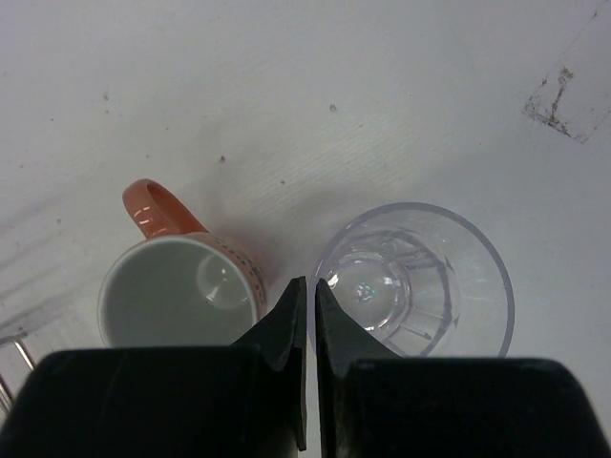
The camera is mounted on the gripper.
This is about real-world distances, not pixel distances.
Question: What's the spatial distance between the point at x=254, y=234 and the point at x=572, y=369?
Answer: 22.0 centimetres

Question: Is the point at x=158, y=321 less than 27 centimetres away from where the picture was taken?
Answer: yes

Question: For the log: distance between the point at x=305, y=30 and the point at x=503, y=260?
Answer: 18.6 centimetres

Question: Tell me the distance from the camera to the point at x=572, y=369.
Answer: 23.7 centimetres

